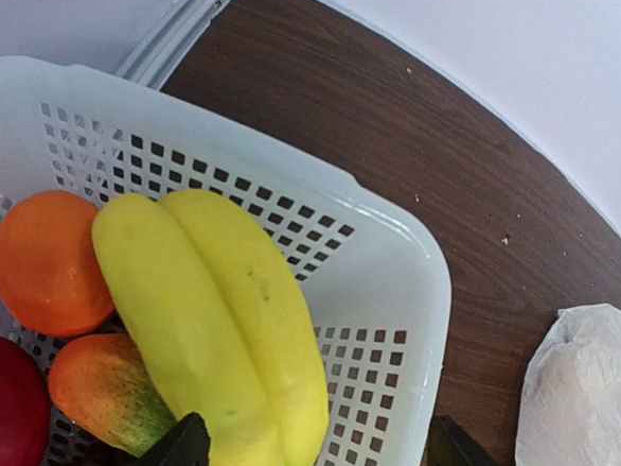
On a centred gripper, which side is a bumper pad against the red-green mango at column 104, row 395 least needed, right or left?
Right
If this photo were flipped left-to-right, would the bananas at column 215, row 325 appear to the right or left of the red-green mango at column 104, row 395?
Left
